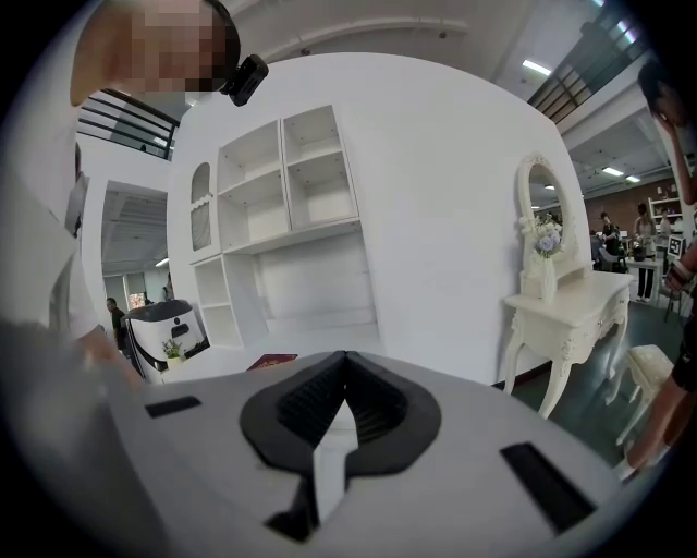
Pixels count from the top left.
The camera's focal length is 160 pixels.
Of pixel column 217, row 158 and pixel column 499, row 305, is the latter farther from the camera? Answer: Yes
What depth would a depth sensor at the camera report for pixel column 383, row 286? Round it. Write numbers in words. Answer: Thirty-three inches
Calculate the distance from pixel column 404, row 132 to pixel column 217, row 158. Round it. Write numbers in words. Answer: Forty-two inches
